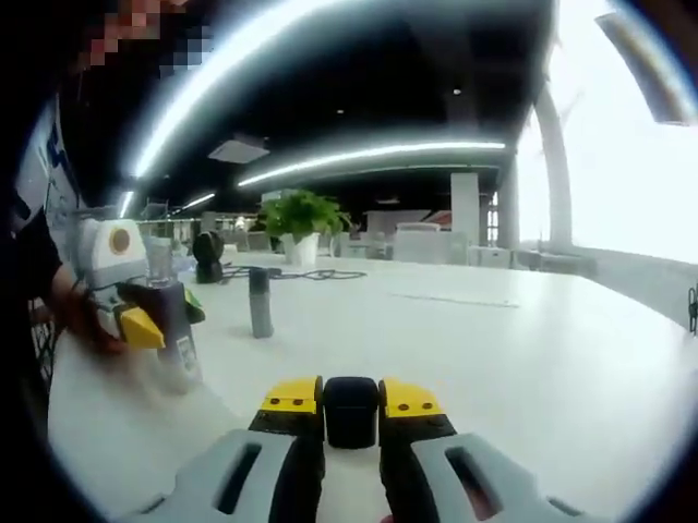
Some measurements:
- Range to the point at 185,141?
a: 522.6 centimetres
b: 142.9 centimetres
c: 273.3 centimetres
- c: 273.3 centimetres
- Which is the closer of the two, the point at 253,411 or the point at 519,277?
a: the point at 253,411
b: the point at 519,277
- a: the point at 253,411
- Any idea how far the point at 185,141 is from the point at 494,183?
a: 1370.1 centimetres
b: 654.0 centimetres
- b: 654.0 centimetres
- how far is the point at 253,411 from the point at 495,287 in real life
a: 30.8 centimetres
b: 118.8 centimetres
c: 15.7 centimetres
d: 60.5 centimetres
- d: 60.5 centimetres
- For the point at 446,323 and the point at 495,287, which is farther from the camera?
a: the point at 495,287
b: the point at 446,323
- a: the point at 495,287
